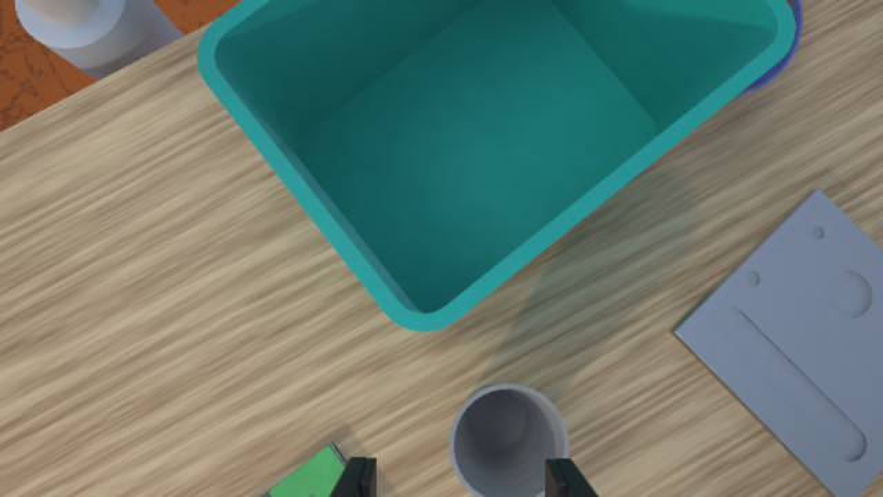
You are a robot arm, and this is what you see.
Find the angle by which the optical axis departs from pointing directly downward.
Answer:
Approx. 6°.
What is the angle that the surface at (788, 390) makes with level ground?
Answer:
Approx. 1°.
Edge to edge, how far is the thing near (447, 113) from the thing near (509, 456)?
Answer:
Approx. 5 cm.
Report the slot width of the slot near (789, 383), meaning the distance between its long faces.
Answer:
Approx. 3 cm.
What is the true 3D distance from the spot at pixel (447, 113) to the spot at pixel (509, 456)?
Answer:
Approx. 27 cm.
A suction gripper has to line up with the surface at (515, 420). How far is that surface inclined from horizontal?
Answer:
Approx. 0°.
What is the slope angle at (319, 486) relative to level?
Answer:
Approx. 0°.
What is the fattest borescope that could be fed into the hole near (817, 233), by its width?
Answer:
Approx. 1 cm.
